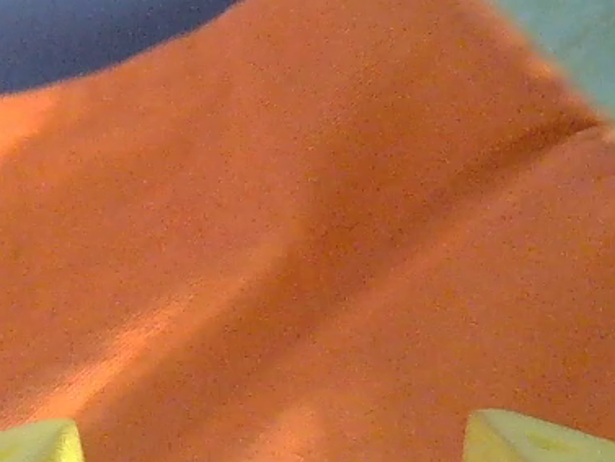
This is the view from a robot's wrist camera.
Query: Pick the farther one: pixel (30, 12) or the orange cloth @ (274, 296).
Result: pixel (30, 12)
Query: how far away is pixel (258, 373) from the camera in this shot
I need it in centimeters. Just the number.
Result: 20.4
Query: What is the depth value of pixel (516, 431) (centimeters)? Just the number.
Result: 8.5
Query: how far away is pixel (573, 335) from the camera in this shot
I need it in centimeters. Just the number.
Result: 17.8
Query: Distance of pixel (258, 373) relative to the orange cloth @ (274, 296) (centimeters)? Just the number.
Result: 2.5
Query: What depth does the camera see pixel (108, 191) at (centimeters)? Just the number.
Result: 23.5
